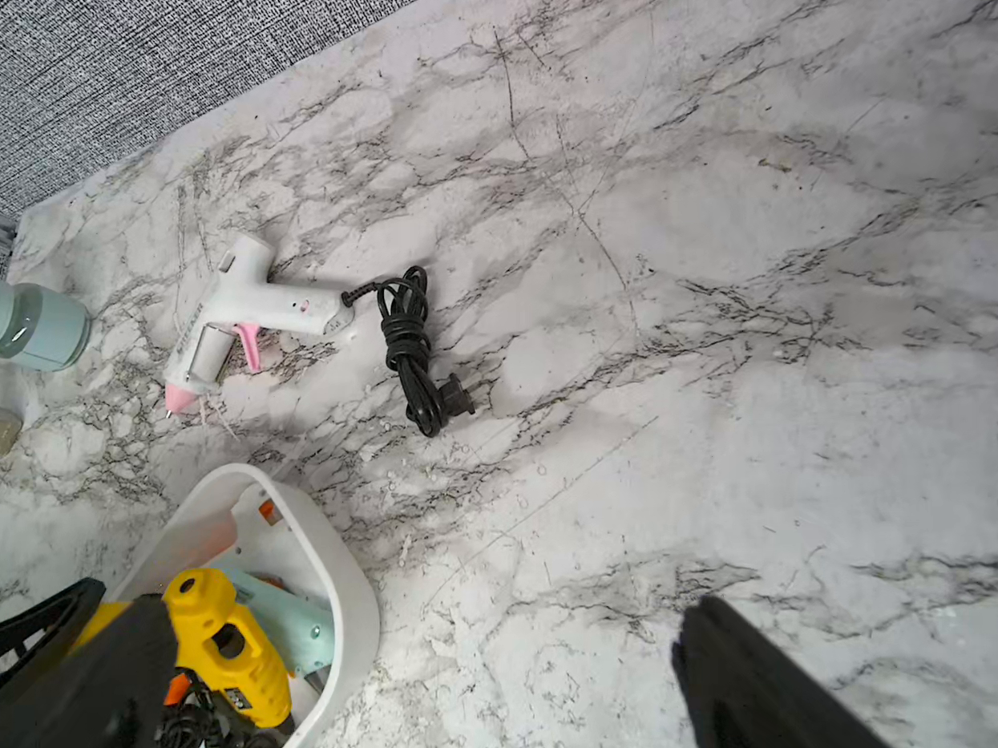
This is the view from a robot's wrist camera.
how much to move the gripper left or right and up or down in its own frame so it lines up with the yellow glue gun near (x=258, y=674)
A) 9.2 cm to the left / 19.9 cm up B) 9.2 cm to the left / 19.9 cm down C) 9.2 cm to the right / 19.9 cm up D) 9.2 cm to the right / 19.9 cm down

B)

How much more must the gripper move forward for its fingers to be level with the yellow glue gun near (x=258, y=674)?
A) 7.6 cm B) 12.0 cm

B)

